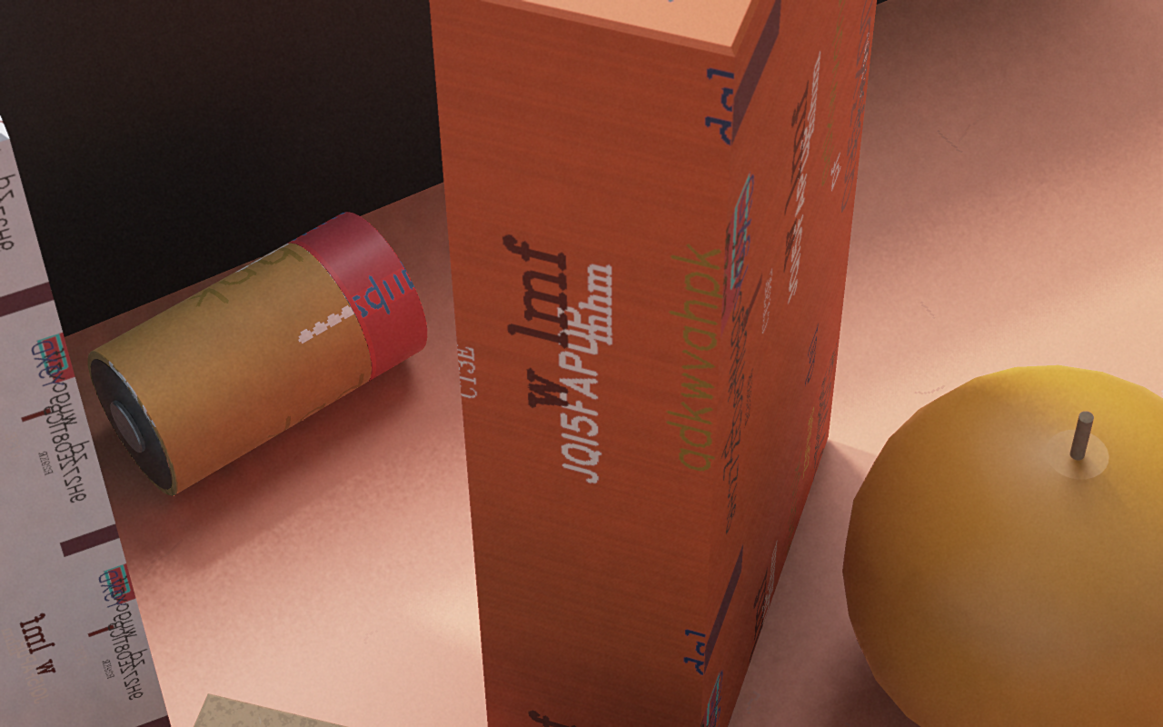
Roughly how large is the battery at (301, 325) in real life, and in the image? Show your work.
Physical size ≈ 6.6 cm
Edges: (116, 432), (403, 268)
Size in pixels = √((403 − 116)² + (432 − 268)²) = 331 px
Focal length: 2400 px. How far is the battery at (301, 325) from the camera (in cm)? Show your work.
Distance from the camera = focal length × physical size ÷ size in pixels = 2400 × 6.6 ÷ 331 = 47.9 cm
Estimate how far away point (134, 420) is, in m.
0.472
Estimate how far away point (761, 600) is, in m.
0.452
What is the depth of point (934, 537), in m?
0.406
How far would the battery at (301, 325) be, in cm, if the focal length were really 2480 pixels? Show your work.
Distance from the camera = focal length × physical size ÷ size in pixels = 2480 × 6.6 ÷ 331 = 49.5 cm
